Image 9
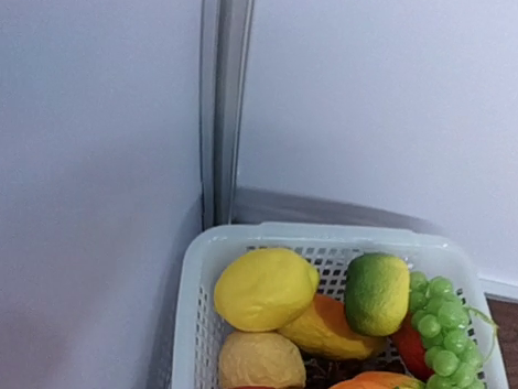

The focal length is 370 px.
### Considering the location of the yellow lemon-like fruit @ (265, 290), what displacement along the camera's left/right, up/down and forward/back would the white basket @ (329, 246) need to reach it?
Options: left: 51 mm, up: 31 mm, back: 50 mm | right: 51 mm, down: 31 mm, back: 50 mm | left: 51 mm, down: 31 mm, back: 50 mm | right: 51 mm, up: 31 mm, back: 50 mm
left: 51 mm, down: 31 mm, back: 50 mm

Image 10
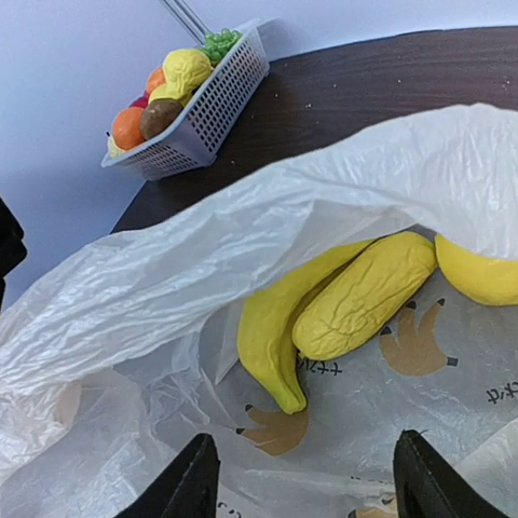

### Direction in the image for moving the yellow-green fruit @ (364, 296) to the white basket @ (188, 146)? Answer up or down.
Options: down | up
up

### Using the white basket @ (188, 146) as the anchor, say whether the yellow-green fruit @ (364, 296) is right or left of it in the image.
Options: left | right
right

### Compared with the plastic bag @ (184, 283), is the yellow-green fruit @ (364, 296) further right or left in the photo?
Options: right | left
right

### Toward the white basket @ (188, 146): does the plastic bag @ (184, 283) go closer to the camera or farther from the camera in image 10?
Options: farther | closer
farther

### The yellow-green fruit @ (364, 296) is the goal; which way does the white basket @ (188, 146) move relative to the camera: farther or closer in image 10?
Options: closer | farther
closer

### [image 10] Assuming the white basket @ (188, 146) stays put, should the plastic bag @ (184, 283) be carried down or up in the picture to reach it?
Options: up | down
up

